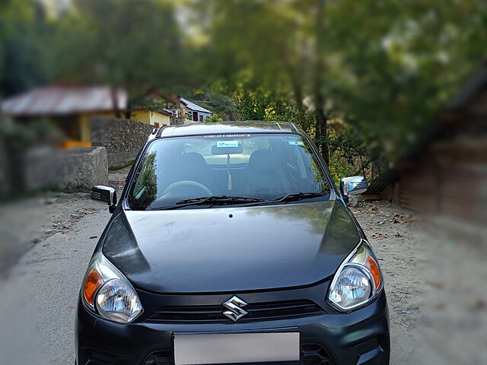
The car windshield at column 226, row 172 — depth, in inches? About 167.0 inches
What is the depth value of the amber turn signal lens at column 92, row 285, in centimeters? About 331.4 centimeters
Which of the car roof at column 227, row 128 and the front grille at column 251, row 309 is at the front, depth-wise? The front grille
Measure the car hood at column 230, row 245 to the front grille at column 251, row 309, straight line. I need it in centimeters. About 38.2 centimeters
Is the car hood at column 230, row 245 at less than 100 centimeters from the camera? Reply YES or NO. NO
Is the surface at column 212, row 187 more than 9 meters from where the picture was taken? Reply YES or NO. NO
